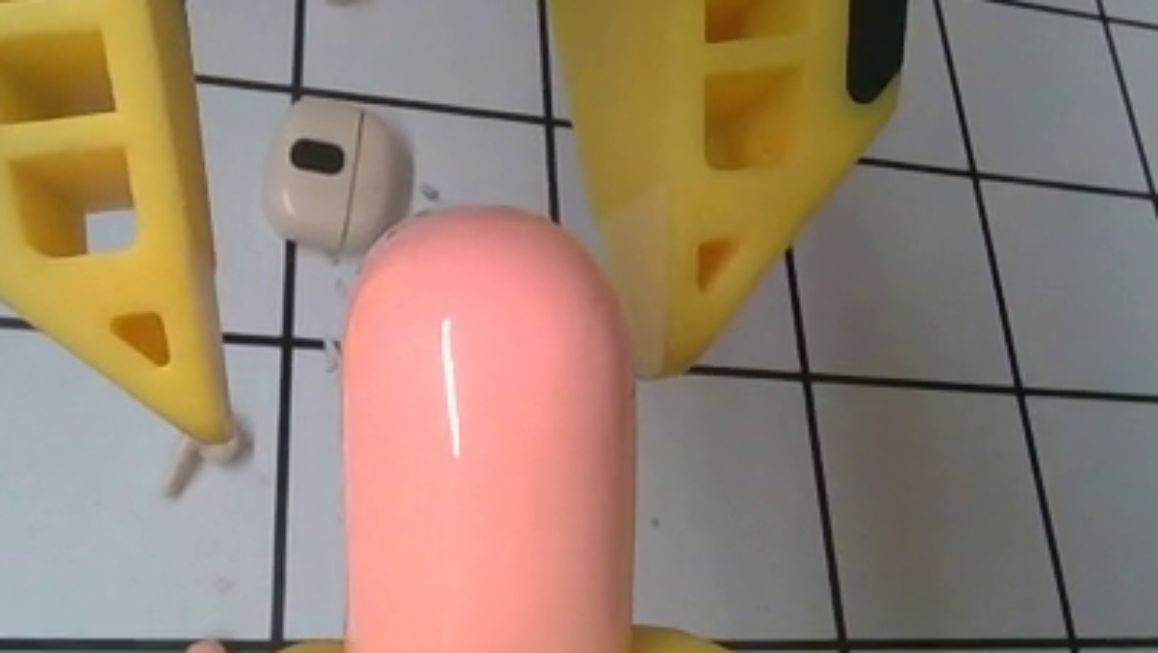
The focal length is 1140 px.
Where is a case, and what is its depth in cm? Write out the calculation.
Pixel: (489, 535)
Edge pixels: (347, 587), (630, 587)
Apparent size = 630 - 347 = 283 px
Real size ≈ 2.0 cm
Distance from the camera = focal length · real size / apparent size = 1140 · 2.0 / 283 = 8.1 cm
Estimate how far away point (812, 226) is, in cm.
46.9
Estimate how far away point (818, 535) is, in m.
0.418
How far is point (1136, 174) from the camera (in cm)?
53.2
